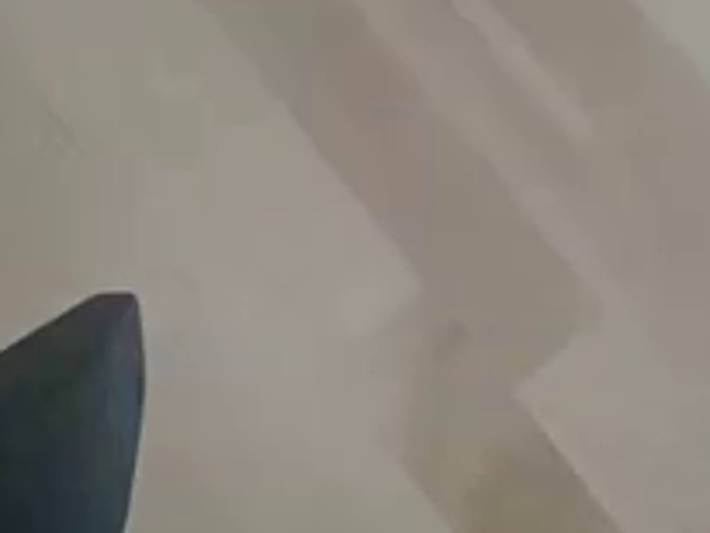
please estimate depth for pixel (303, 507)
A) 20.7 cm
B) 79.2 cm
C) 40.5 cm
C

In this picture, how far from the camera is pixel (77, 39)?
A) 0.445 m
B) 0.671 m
A

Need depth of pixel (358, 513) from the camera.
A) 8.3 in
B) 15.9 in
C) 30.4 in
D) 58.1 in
B

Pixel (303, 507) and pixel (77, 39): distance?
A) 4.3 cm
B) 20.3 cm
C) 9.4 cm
B

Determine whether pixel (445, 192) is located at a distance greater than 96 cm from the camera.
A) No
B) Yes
A

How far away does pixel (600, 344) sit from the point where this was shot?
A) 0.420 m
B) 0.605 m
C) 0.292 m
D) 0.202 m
A

